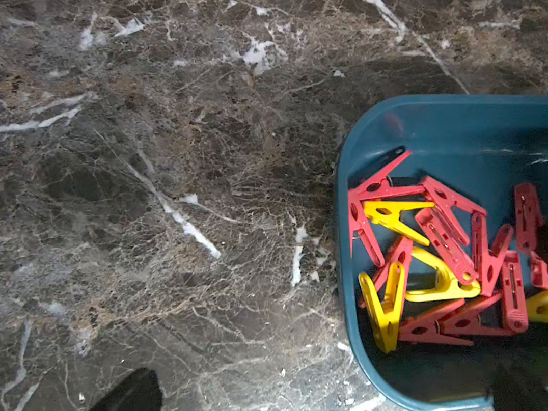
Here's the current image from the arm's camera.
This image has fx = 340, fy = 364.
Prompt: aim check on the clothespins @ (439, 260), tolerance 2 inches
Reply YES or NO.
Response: NO

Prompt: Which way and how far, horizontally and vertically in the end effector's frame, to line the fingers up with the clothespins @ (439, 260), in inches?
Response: 3.3 inches right, 2.6 inches down

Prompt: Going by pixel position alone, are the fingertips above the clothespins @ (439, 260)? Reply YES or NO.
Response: NO

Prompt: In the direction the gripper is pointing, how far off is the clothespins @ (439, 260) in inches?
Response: 5.2 inches

